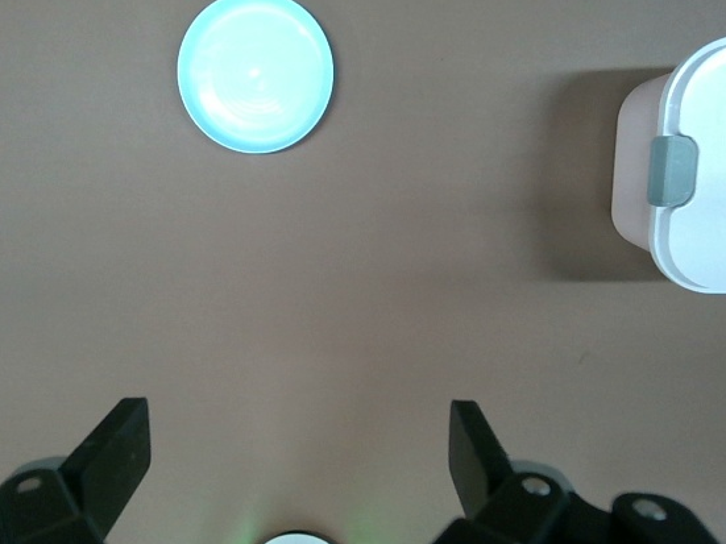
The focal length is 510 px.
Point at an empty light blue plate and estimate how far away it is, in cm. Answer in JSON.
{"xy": [254, 73], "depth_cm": 61.1}
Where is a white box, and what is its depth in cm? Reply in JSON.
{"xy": [702, 165], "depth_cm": 46.4}
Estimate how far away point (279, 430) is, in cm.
69.9
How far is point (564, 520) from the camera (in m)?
0.097
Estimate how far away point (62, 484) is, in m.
0.108
